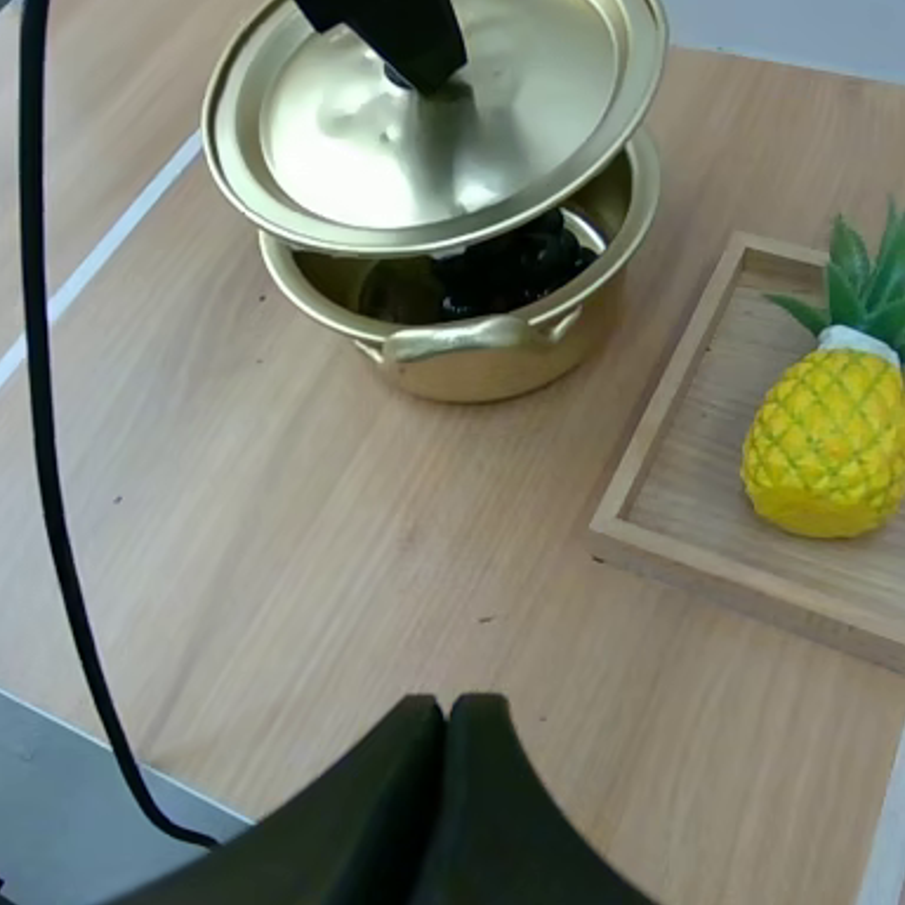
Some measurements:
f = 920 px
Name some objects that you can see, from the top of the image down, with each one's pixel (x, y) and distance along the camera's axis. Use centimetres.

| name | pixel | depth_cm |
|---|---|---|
| black object | [514, 269] | 36.9 |
| gold metal pot | [526, 349] | 33.0 |

